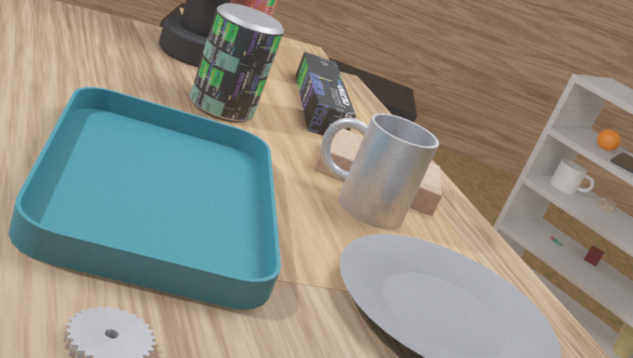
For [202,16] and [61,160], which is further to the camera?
[202,16]

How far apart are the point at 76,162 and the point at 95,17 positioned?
1.350ft

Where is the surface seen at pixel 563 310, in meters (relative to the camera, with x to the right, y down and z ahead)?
(0.230, 0.122, 0.731)

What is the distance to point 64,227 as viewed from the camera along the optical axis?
55.7cm

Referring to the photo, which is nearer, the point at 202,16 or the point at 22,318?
the point at 22,318

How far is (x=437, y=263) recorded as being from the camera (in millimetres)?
700

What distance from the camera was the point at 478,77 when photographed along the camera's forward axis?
383.6cm

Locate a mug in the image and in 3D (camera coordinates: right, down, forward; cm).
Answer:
(381, 168), at (6.0, -1.0, 72.3)

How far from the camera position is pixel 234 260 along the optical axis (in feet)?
1.961

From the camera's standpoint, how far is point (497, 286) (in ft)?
2.283

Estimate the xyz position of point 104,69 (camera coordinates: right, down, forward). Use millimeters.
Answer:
(-230, -119, 854)

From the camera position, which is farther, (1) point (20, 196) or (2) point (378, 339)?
(2) point (378, 339)

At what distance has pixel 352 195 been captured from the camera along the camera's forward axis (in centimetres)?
74.5

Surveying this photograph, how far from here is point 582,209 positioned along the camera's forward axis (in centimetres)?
224.3

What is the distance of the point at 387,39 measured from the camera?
12.442 ft

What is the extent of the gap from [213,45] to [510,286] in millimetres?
384

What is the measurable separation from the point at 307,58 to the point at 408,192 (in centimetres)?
36.3

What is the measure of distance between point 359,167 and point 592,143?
1713 mm

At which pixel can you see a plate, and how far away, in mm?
(443, 300), 656 mm
